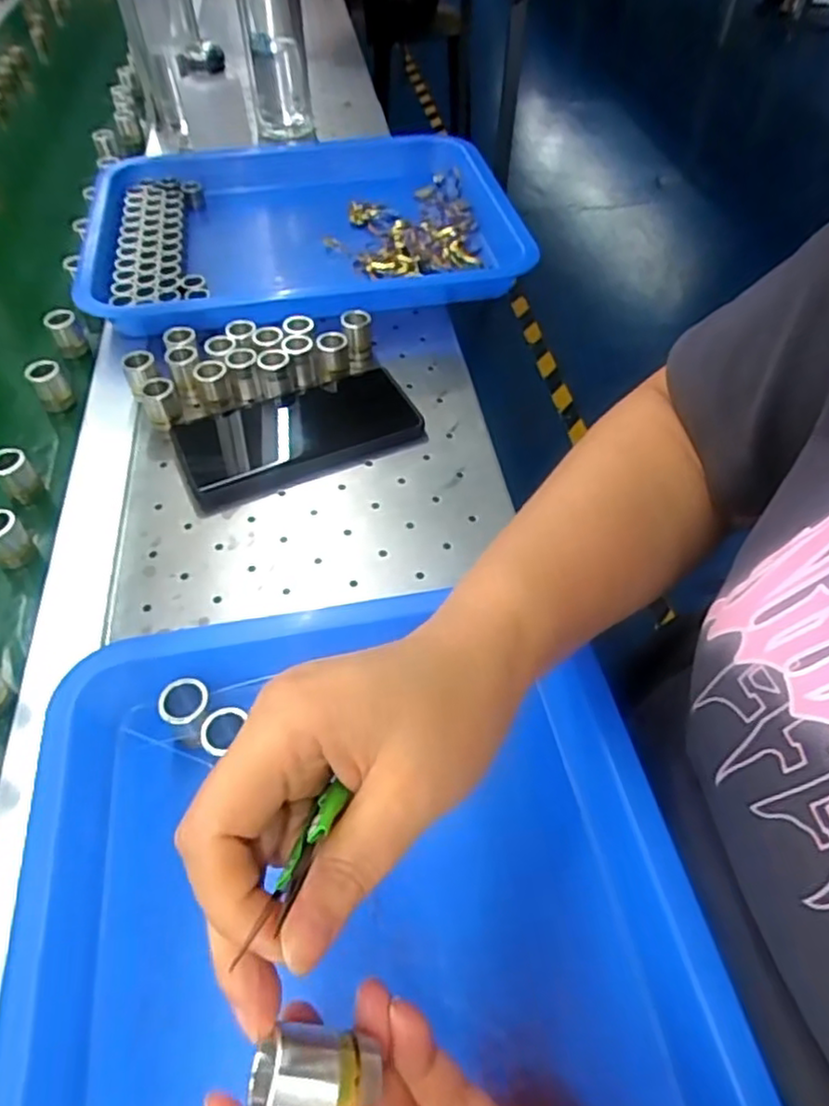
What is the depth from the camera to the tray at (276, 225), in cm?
64.6
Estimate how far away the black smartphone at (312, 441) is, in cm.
47.8
